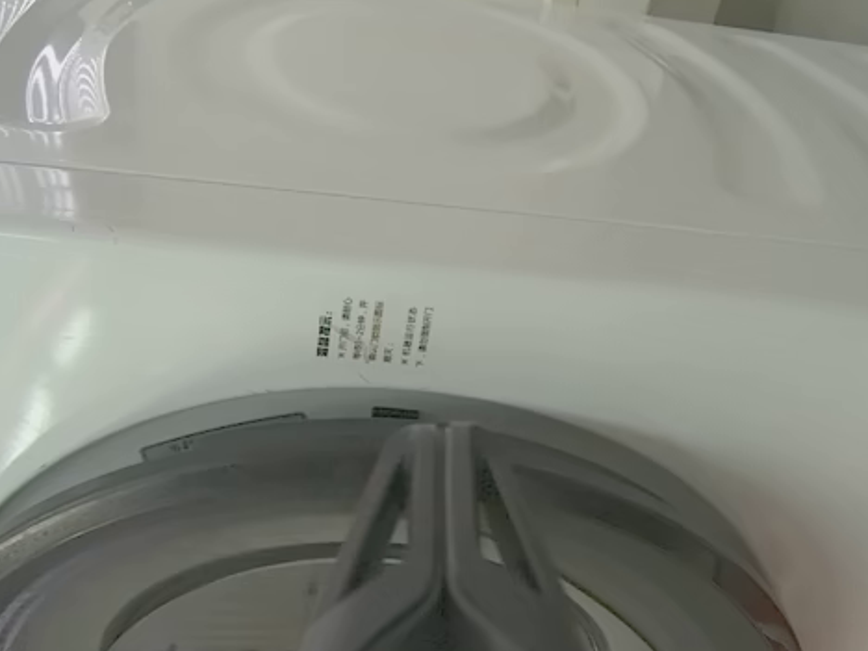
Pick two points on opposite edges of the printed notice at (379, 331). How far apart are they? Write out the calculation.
Physical span ~ 4.9 cm
Edges: (315, 324), (431, 337)
Span in pixels = sqrt((431 - 315)**2 + (337 - 324)**2) = 117 px
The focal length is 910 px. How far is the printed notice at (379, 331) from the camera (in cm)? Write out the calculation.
Distance = focal length * physical span / span in pixels = 910 * 4.9 / 117 = 38.1 cm
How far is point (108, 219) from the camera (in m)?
0.369
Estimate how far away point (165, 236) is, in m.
0.367
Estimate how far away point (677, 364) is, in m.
0.392
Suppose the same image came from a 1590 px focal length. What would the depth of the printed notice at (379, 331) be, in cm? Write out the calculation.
Distance = focal length * physical span / span in pixels = 1590 * 4.9 / 117 = 66.6 cm
